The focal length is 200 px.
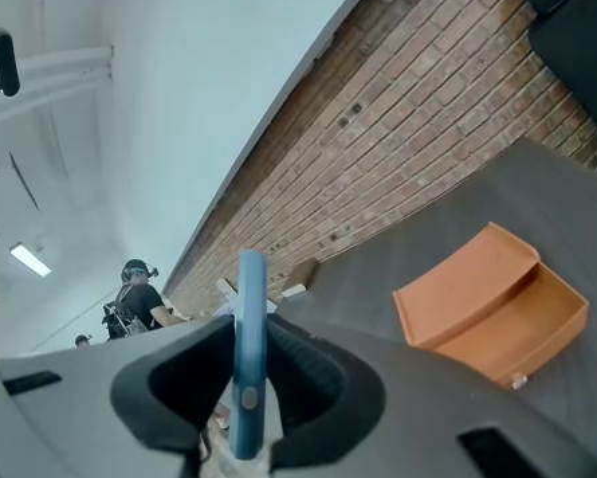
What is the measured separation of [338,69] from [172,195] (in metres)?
1.221

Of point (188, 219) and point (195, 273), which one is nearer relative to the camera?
point (188, 219)

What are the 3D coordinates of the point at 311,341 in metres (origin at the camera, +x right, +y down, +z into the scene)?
(0.007, 0.042, 0.082)

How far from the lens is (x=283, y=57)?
50.9 cm

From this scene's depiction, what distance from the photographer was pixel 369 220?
867 mm

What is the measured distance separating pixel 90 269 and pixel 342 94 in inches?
183.55

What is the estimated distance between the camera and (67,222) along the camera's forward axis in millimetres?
1687

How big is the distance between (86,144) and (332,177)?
2438 mm

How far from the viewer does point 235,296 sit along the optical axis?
1.756 meters

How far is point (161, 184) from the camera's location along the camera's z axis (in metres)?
1.169

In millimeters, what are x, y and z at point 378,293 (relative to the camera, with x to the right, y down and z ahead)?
(234, 156, 584)

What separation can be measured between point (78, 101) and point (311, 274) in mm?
2350

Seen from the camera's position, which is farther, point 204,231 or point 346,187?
point 204,231

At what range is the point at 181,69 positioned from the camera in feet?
2.070

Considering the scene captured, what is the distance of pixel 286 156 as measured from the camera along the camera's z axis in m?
0.858

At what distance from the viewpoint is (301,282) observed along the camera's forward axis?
969 millimetres

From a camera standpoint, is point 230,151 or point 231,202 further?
point 231,202
